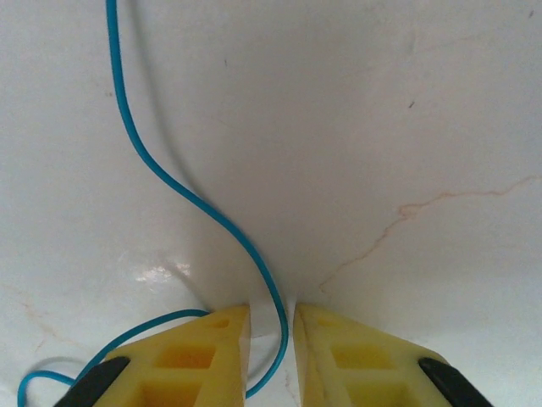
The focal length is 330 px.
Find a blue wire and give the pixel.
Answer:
[169, 182]

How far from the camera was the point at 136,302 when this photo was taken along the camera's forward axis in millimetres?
92

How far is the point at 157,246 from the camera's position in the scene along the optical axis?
8.4 cm

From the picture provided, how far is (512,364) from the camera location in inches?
3.65

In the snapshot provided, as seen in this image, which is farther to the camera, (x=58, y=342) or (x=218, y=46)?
(x=58, y=342)

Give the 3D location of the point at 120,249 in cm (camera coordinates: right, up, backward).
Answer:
(-3.8, -1.2, -8.6)

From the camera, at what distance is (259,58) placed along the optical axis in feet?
0.217

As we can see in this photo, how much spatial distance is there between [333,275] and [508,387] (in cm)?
6.5

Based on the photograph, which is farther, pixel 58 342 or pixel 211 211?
pixel 58 342

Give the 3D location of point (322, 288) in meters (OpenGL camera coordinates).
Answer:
(0.014, -0.022, -0.087)

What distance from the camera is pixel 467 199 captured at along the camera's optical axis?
75 mm

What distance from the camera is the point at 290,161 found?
0.074m

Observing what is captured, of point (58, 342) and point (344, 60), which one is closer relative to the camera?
point (344, 60)

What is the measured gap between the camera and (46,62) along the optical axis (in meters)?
0.069

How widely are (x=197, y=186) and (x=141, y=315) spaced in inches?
1.71

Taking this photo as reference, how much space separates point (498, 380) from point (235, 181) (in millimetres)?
95

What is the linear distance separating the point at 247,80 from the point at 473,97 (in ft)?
0.150

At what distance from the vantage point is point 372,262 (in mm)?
83
